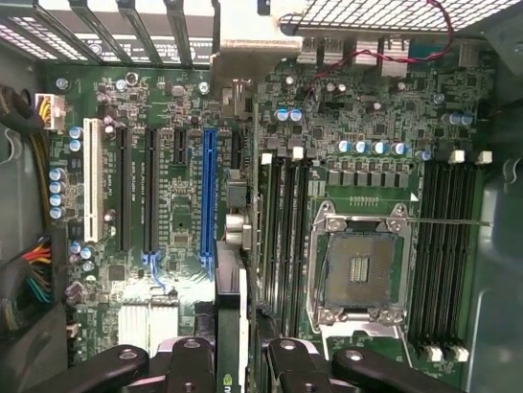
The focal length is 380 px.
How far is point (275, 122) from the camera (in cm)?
27.1
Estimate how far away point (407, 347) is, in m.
0.290
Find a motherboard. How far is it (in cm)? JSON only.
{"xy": [360, 154], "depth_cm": 27.4}
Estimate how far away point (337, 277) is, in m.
0.283
